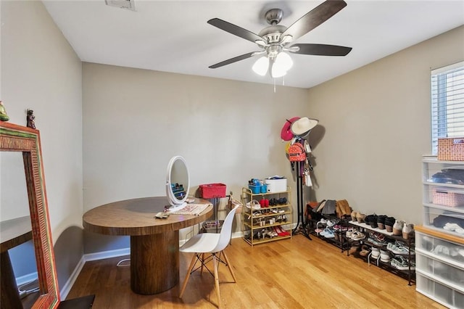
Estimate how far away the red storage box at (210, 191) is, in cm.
299.0
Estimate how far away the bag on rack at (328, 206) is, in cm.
317.4
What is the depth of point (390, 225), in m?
2.449
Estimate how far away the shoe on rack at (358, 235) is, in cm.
273.0
